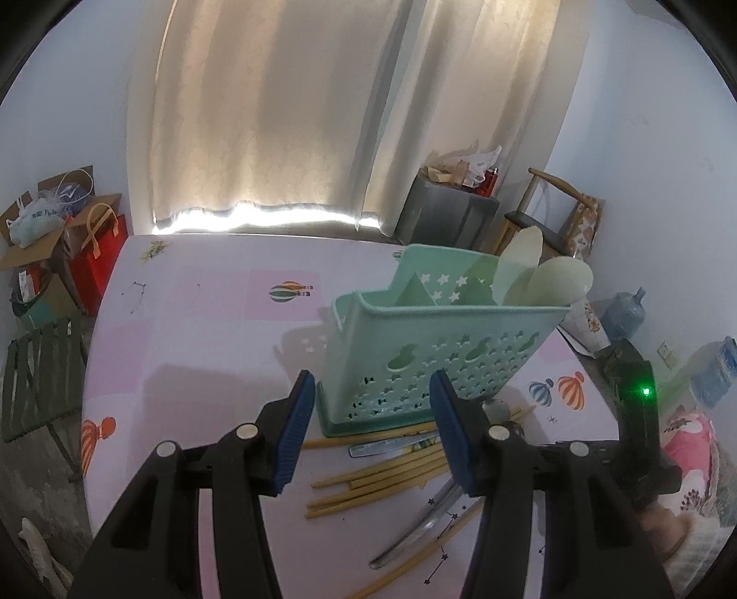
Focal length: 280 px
**Given the mint green utensil caddy at 433,341 and the wooden chair at 559,184, return the one farther from the camera. Tell me briefly.**
The wooden chair is the more distant one.

**Given the grey cabinet at 442,217 and the curtain at 350,115, return the one farther from the camera. Tell me briefly.**
The grey cabinet is the more distant one.

**Given point 474,371 and point 485,211, return the one farther from the camera. Tell me briefly.**
Point 485,211 is the more distant one.

**Given point 337,114 and point 411,552, return the one farther from the camera. Tell me briefly.**
Point 337,114 is the more distant one.

**Given point 526,150 and the chopsticks at 378,484, return the one farther from the camera. Tell me briefly.**
Point 526,150 is the more distant one.

**Given point 450,136 and point 155,402, return the one farther from the camera. Tell me briefly.**
Point 450,136 is the more distant one.

**Can you estimate how far the curtain at 350,115 is from the mint green utensil caddy at 433,341? Tell me briefly.**
roughly 142.8 cm

